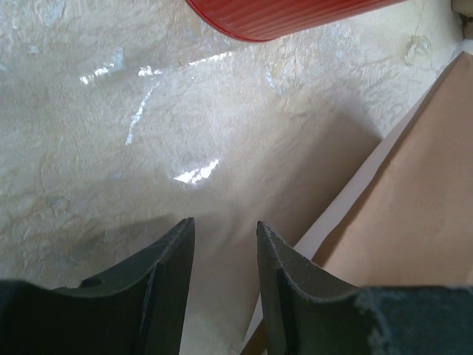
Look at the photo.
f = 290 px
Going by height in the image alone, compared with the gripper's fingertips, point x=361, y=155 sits higher.
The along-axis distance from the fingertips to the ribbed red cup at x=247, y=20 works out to 62 mm.
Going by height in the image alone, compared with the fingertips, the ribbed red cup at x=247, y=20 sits higher.
